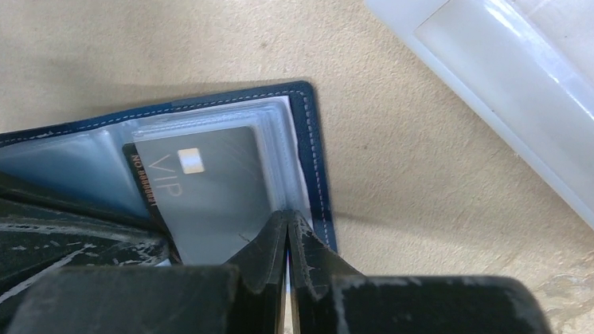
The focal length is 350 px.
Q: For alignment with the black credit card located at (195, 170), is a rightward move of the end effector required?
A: no
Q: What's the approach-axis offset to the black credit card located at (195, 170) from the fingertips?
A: ~0.4in
